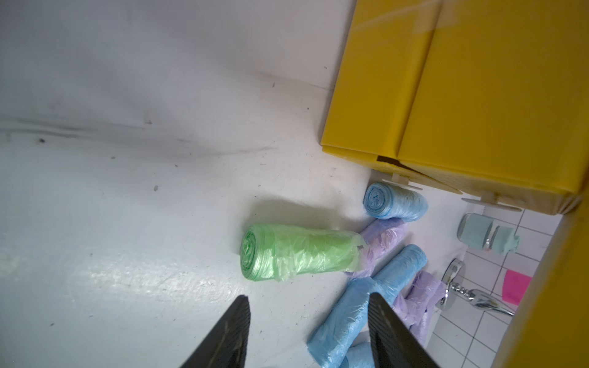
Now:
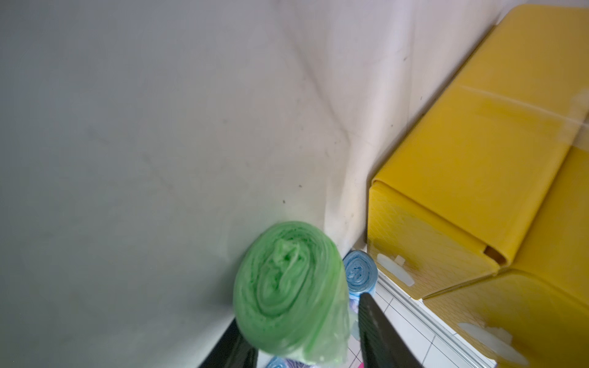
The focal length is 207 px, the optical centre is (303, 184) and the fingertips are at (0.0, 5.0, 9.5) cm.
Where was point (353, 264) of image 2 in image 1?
[372, 195]
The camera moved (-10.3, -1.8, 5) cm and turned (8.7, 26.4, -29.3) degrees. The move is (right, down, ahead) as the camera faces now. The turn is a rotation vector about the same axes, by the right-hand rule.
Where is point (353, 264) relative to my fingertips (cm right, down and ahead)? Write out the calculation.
In image 1: (372, 195)
Lens distortion: small
Corrected for the turn = (372, 195) rotated by (-8.7, -26.4, 29.3) degrees = (256, 234)
Parallax in x = 256 - 353 = -97 px
Pixels from centre = 256 - 303 = -47 px
Depth = (focal length × move right - pixels from centre × move ahead) / parallax = (207 × (-10.3) - (-47) × 5) / (-97) = (-2132.1 - (-235)) / (-97) = -1897.1 / (-97) = 19.6 cm
Right of the camera ≈ 4.8 cm
Down from the camera ≈ 7.1 cm
From the fingertips = (right, down, depth) - fingertips = (4.8, 7.1, 19.6) - (0.0, 5.0, 9.5) = (4.8, 2.1, 10.1) cm
Would the fingertips close on that exact spot? no
